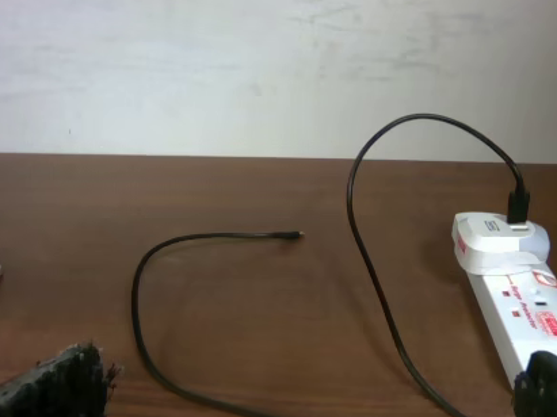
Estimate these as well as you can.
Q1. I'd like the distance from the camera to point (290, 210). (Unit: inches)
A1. around 19.7 inches

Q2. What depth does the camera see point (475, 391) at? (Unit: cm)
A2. around 28.2 centimeters

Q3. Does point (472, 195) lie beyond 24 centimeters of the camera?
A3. yes

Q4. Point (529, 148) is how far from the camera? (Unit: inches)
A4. around 23.3 inches

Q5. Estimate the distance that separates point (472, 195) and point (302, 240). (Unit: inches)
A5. around 9.1 inches

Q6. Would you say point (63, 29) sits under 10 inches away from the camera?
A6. no

